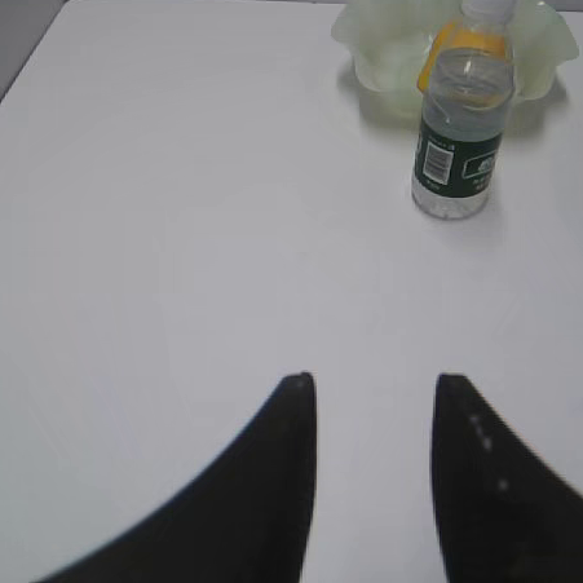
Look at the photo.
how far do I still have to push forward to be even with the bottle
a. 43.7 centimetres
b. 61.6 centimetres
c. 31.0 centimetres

c. 31.0 centimetres

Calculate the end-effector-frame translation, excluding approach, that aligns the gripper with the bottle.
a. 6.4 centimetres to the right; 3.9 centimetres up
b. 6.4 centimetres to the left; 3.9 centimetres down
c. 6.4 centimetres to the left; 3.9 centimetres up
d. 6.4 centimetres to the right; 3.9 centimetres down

a. 6.4 centimetres to the right; 3.9 centimetres up

